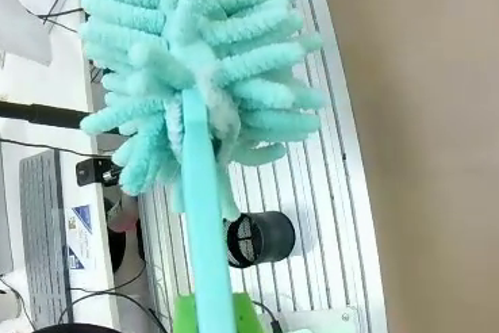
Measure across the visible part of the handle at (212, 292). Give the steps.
Real span ≈ 1.0 cm
Edges: (195, 294), (231, 290)
Apparent span = √((231 − 195)² + (294 − 290)²) = 36 px
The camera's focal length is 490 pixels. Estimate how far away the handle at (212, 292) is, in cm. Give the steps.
Distance from the camera = focal length × real span / apparent span = 490 × 1.0 / 36 = 13.6 cm
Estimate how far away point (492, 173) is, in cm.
44.7
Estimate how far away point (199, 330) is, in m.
0.128
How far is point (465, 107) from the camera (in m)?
0.467
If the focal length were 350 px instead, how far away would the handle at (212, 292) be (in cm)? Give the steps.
Distance from the camera = focal length × real span / apparent span = 350 × 1.0 / 36 = 9.7 cm
